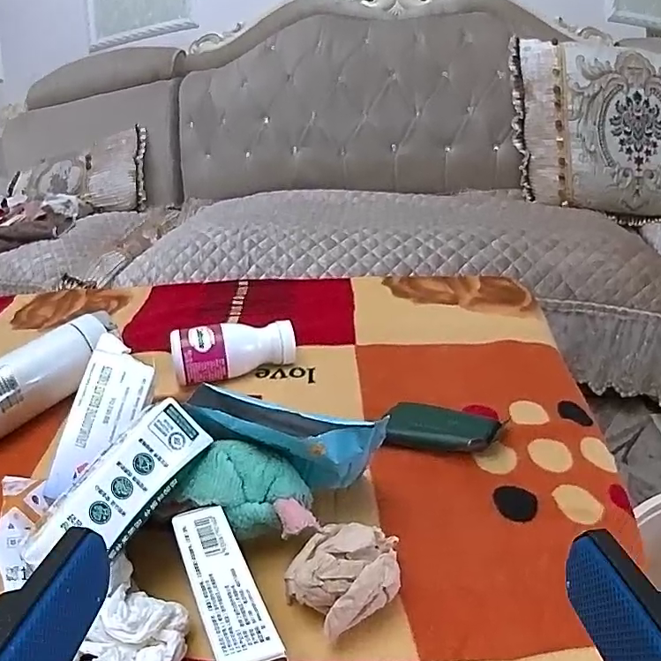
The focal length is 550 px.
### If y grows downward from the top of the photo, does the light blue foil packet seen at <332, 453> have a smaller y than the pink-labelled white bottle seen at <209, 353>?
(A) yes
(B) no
(B)

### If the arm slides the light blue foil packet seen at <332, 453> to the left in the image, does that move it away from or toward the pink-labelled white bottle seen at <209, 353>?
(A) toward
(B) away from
(A)

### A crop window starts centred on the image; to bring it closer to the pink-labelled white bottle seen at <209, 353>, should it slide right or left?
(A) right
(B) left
(B)

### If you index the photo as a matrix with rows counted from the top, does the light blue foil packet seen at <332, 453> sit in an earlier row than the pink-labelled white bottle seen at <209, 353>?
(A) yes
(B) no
(B)

